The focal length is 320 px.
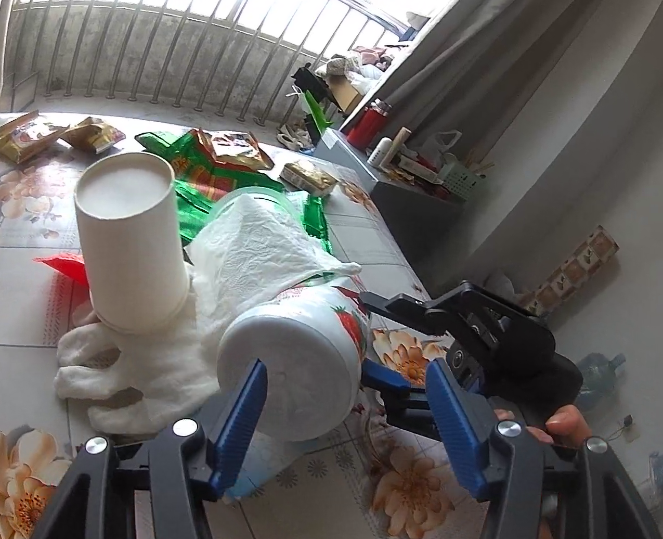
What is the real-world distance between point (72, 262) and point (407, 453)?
0.305 metres

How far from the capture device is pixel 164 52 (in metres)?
1.355

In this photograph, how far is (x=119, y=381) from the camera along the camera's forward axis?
0.147 meters

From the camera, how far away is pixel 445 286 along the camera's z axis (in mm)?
1471

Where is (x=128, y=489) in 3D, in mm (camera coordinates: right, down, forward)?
(-56, 58, 58)

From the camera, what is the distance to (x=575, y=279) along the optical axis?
1.242 meters

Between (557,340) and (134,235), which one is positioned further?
(557,340)

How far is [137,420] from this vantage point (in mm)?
140

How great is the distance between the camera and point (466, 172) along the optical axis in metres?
1.170

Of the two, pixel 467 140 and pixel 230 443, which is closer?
pixel 230 443

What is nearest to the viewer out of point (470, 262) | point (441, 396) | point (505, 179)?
point (441, 396)

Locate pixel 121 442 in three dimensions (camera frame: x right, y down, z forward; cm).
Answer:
(-12.8, 10.1, 14.2)

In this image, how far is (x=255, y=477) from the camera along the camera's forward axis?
0.474 feet

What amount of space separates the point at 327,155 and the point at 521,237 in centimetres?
105.9

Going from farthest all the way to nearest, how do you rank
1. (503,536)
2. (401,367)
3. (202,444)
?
(401,367)
(202,444)
(503,536)

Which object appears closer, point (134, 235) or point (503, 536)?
point (503, 536)

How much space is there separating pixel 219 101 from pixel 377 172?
55.20 inches

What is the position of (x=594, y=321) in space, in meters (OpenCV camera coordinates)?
(1.426, 0.259, 1.289)

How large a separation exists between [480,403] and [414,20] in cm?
221.8

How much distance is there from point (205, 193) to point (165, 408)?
0.808 feet

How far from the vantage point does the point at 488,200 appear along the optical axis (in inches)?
50.12

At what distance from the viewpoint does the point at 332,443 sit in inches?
8.42

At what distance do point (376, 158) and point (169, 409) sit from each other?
0.966 meters
